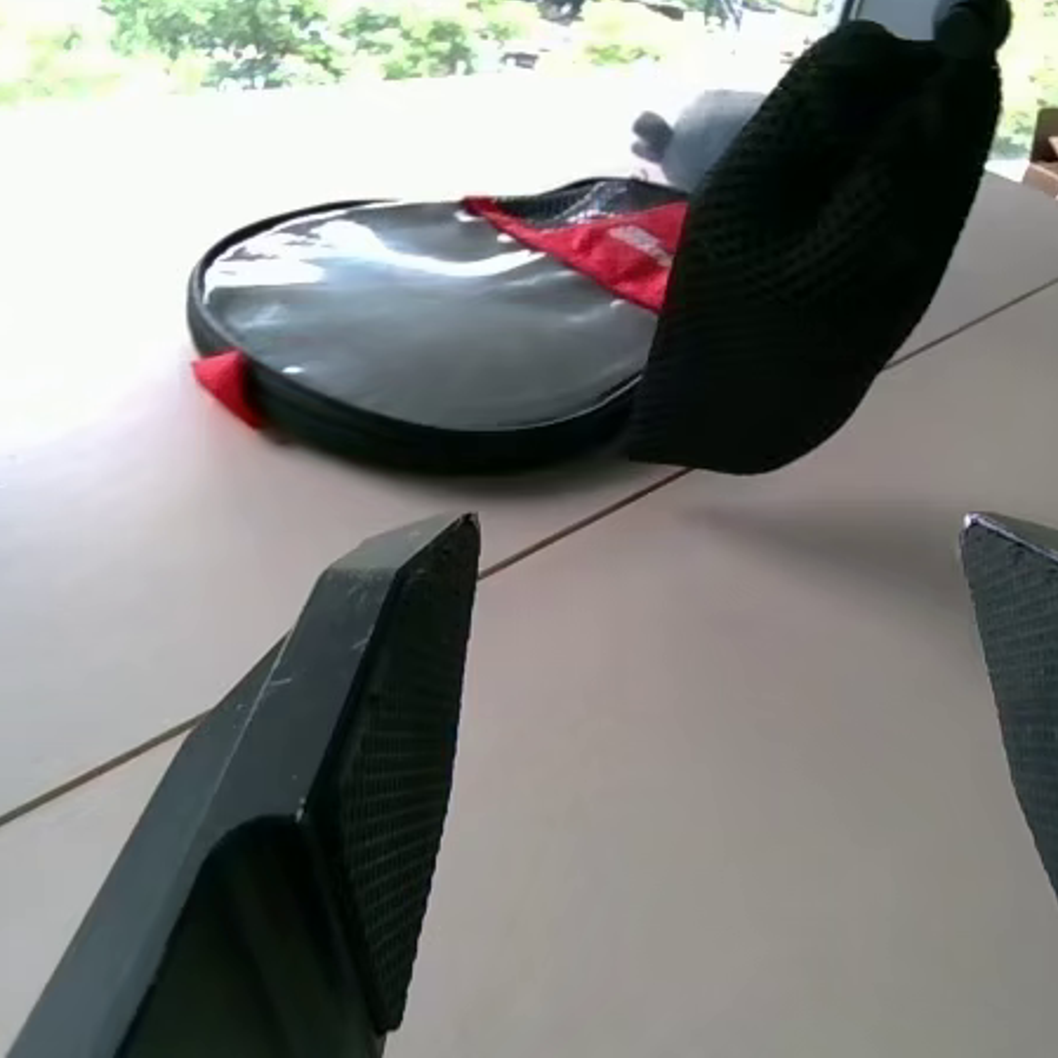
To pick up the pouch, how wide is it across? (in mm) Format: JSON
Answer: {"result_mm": 59}
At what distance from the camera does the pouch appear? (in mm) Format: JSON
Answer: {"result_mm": 215}
